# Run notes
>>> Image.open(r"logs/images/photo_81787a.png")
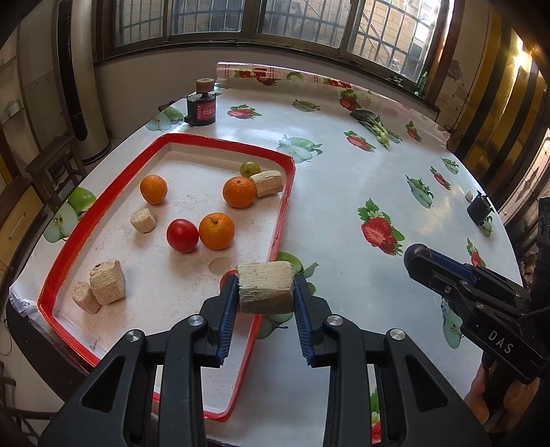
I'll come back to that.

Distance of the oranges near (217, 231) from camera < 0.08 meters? no
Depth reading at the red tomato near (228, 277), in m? Along the camera's viewing axis, the red tomato near (228, 277) is 0.115 meters out.
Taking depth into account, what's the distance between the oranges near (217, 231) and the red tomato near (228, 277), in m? The 3D distance between the oranges near (217, 231) and the red tomato near (228, 277) comes to 0.079 meters.
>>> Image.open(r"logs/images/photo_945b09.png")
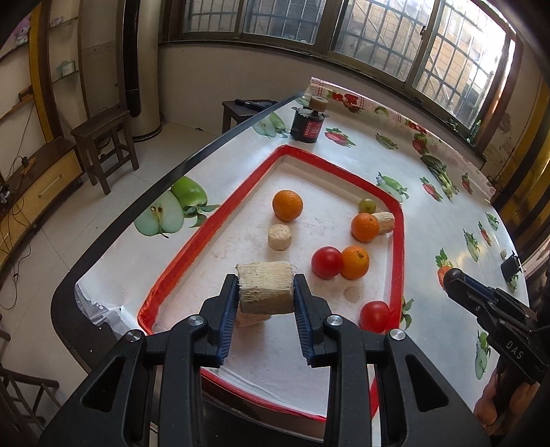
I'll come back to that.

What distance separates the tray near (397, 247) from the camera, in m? The depth of the tray near (397, 247) is 0.230 meters.
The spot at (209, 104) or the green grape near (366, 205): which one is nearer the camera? Between the spot at (209, 104) and the green grape near (366, 205), the one that comes first in depth is the green grape near (366, 205).
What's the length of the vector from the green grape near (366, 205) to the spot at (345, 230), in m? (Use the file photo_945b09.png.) A straight line from the green grape near (366, 205) to the spot at (345, 230) would be 0.050 meters long.
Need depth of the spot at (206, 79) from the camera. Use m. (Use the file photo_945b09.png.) Relative to the camera, the spot at (206, 79) sits at a depth of 1.378 meters.
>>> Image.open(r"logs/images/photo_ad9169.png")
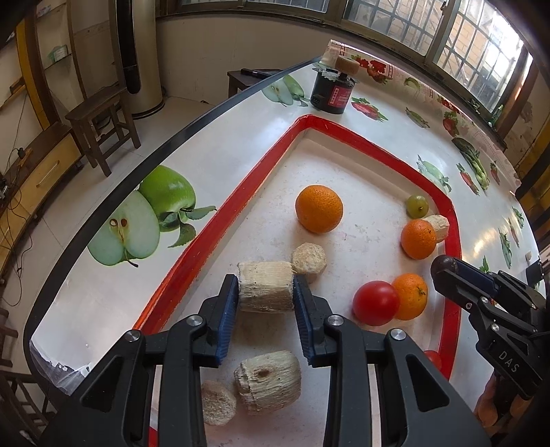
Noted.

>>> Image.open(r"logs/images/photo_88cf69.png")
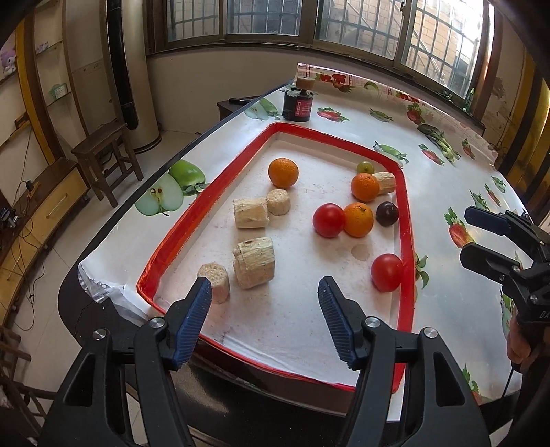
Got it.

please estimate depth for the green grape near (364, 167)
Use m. Seen from the camera, the green grape near (364, 167) lies at a depth of 0.256 meters.
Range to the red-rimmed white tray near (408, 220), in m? The red-rimmed white tray near (408, 220) appears at a camera distance of 0.191 meters.
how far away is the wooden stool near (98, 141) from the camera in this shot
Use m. The range from the camera to the wooden stool near (98, 141) is 0.953 meters.
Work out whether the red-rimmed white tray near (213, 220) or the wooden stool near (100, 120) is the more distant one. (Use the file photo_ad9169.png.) Of the red-rimmed white tray near (213, 220) and the wooden stool near (100, 120), the camera is farther from the wooden stool.
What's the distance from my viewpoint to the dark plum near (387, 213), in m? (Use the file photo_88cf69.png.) Seen from the camera, the dark plum near (387, 213) lies at a depth of 0.210 meters.
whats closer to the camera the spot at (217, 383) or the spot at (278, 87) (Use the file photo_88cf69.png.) Looking at the spot at (217, 383) and the spot at (278, 87), what sits nearer the lens is the spot at (217, 383).
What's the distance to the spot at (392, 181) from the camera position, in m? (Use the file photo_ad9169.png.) The camera sees the spot at (392, 181) at a depth of 0.205 meters.
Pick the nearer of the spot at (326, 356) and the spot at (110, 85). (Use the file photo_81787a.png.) Between the spot at (326, 356) and the spot at (110, 85), the one more in the foreground is the spot at (326, 356).
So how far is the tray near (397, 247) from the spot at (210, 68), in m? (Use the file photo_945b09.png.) The distance from the tray near (397, 247) to the spot at (210, 68) is 1.755 meters.
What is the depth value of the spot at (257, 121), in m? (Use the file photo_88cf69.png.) The camera is separated from the spot at (257, 121) by 0.351 meters.
